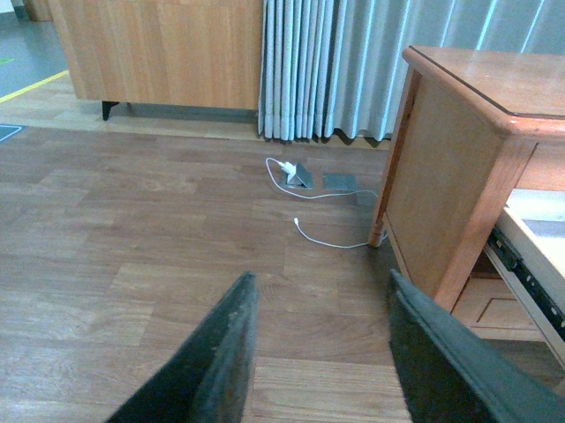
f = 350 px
How much more distant than the surface at (563, 291) is the surface at (382, 96)? about 1.18m
Range to the surface at (372, 105)? about 1.59m
The surface at (433, 319) and the surface at (324, 44): which is further from the camera? the surface at (324, 44)
Need to know the nearer one: the surface at (104, 52) or the surface at (173, 300). the surface at (173, 300)
Next, the distance between the surface at (104, 52) and the surface at (324, 44). about 0.94m
How far off is the surface at (382, 96) from the surface at (372, 105)? about 0.06m
